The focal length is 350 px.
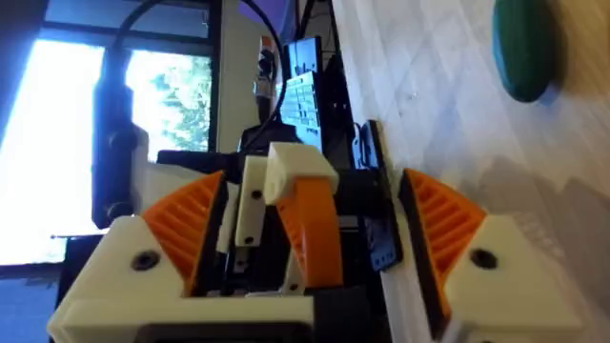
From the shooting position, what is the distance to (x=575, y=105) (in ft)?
0.701

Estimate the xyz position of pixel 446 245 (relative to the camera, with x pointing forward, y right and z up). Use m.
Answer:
(0.129, 0.051, -0.029)

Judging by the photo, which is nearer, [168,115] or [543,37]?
[543,37]

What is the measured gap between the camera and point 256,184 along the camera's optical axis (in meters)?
0.245

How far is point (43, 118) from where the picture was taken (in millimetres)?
2437

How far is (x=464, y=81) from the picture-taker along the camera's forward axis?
31.4 centimetres

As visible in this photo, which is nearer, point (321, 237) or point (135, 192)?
point (321, 237)

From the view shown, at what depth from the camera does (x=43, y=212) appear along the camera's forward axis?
218.4cm

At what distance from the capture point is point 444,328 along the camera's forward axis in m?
0.104

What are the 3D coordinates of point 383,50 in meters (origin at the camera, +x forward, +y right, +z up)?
(0.475, 0.101, 0.158)

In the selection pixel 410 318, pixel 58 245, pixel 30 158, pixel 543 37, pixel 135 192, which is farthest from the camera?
pixel 30 158

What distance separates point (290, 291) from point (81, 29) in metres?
3.319

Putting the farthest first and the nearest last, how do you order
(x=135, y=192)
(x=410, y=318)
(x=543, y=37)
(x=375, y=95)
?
(x=375, y=95)
(x=410, y=318)
(x=135, y=192)
(x=543, y=37)

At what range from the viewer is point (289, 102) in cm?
97.7

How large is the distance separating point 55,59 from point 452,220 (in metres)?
3.318

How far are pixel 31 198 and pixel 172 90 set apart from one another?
48.65 inches

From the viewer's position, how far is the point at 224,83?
2752 mm

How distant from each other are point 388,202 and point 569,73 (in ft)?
0.821

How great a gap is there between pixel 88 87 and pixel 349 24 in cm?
271.1

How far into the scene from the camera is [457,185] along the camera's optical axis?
12.54 inches

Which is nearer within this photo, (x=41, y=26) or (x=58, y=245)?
(x=58, y=245)

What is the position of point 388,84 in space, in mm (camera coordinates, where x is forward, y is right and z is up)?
(459, 104, 108)

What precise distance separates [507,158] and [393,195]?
18.5 cm
